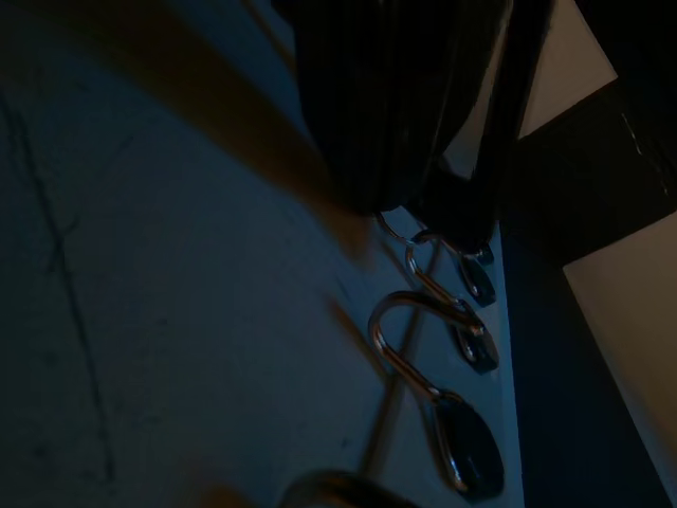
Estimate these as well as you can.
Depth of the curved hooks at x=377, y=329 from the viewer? 79mm
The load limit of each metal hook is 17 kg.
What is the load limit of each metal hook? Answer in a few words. 17 kg
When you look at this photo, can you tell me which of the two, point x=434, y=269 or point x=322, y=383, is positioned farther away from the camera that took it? point x=434, y=269
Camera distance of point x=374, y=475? 62mm
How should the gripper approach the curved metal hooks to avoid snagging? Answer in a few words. Slowly, clear of the curved ends
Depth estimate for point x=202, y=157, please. 73mm
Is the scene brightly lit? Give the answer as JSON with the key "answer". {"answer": "no"}
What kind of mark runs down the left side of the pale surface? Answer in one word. line
